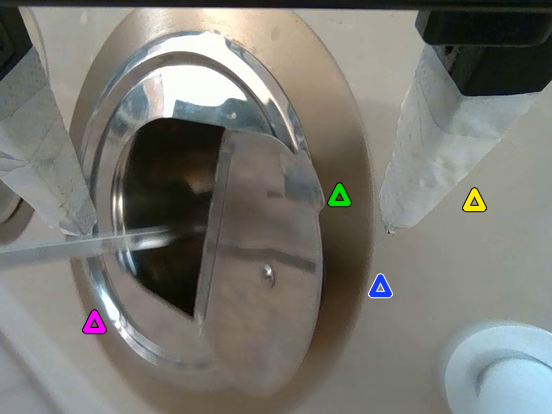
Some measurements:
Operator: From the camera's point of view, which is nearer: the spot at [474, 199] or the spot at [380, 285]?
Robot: The spot at [474, 199].
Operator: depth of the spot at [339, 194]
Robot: 203 millimeters.
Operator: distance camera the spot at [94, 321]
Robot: 347 millimeters.
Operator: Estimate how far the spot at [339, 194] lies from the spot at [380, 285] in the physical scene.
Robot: 51 millimeters.
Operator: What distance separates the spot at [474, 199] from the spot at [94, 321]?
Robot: 332 millimeters.
